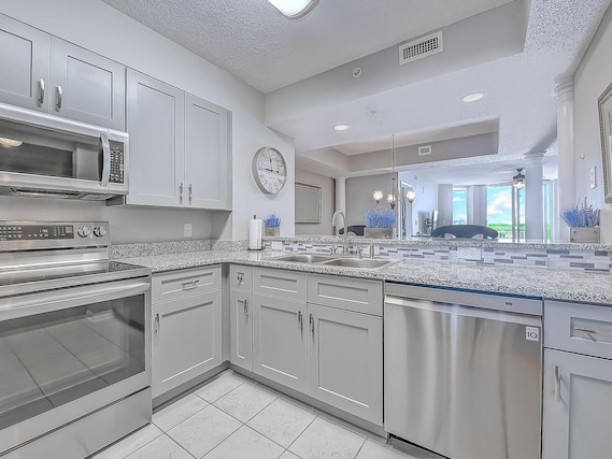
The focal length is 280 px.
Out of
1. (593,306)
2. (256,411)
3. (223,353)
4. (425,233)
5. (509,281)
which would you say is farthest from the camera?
(425,233)

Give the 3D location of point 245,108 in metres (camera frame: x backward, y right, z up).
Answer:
(-2.80, -0.62, 1.24)

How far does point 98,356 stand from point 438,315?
174 cm

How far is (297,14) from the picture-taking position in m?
1.60

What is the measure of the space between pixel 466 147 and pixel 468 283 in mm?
3777

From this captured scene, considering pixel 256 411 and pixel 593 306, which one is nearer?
pixel 593 306

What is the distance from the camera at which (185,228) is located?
252 cm

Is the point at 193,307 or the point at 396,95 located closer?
the point at 193,307

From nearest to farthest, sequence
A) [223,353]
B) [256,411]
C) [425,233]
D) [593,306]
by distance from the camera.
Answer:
[593,306] → [256,411] → [223,353] → [425,233]

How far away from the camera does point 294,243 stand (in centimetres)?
261

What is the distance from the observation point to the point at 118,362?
59.1 inches

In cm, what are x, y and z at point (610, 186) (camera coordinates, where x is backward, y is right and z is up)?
(-140, 148, 21)

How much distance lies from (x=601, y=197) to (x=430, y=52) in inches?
55.6

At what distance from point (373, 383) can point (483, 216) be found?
12.9 ft

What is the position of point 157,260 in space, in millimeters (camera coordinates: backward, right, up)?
(-1965, -1079, -226)

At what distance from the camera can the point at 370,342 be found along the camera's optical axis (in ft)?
5.07

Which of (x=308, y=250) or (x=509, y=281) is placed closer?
(x=509, y=281)

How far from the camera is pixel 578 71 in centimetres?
194

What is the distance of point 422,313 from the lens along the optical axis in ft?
4.56

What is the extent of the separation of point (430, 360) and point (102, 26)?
9.27ft

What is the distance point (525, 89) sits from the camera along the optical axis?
2.25 m

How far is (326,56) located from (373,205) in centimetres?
325

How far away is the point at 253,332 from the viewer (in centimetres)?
204
